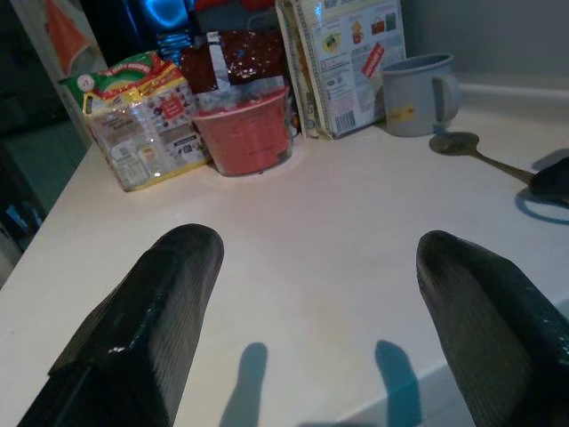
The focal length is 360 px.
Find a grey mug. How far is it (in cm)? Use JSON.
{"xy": [421, 91], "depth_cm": 40.4}
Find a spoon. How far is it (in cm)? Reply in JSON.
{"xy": [453, 142], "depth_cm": 38.8}
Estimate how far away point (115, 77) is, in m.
0.536
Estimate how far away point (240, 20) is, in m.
0.540
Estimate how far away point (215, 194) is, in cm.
42.9
